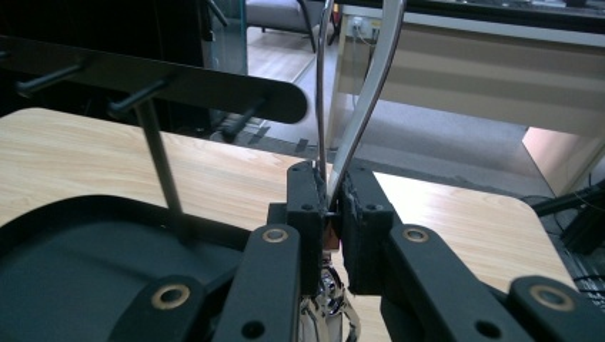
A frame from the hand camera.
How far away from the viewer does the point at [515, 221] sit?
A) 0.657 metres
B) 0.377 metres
B) 0.377 metres

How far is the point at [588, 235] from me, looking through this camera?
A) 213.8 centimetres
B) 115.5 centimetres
B) 115.5 centimetres

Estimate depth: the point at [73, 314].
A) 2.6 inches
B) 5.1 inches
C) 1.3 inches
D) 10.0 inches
D) 10.0 inches

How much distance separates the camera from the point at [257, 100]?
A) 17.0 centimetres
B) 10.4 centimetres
A) 17.0 centimetres

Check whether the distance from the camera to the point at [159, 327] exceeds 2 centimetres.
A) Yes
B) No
A) Yes

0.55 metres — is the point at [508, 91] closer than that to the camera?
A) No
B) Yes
A) No

